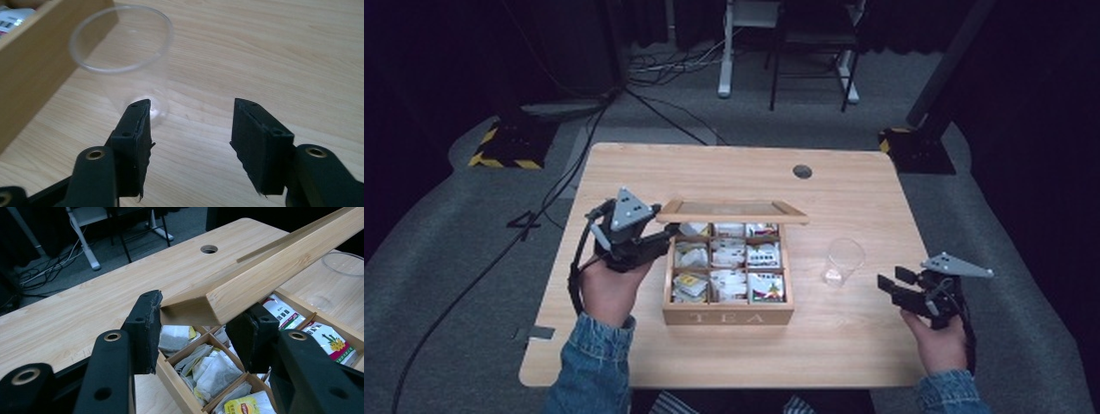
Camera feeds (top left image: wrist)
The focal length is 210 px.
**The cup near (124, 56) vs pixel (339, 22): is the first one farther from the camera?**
No.

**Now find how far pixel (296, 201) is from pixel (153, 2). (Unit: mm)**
335 millimetres.

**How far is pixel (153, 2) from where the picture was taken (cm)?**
33.1 centimetres.

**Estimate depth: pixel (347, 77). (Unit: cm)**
23.4 centimetres.

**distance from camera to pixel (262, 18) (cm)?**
29.9 centimetres.

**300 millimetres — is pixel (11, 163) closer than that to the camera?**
Yes.

